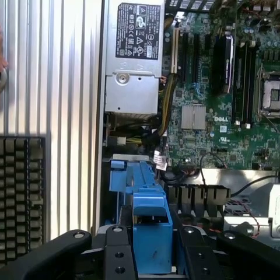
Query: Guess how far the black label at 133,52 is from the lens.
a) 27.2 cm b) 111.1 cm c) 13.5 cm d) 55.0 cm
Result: a) 27.2 cm
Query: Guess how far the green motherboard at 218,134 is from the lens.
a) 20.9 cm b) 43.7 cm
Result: b) 43.7 cm
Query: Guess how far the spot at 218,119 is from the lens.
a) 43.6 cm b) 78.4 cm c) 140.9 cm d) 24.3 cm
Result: a) 43.6 cm
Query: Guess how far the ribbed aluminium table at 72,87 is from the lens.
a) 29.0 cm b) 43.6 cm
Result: b) 43.6 cm
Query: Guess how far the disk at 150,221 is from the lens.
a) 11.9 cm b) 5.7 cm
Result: a) 11.9 cm
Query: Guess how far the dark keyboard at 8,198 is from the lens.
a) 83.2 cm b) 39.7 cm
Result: b) 39.7 cm
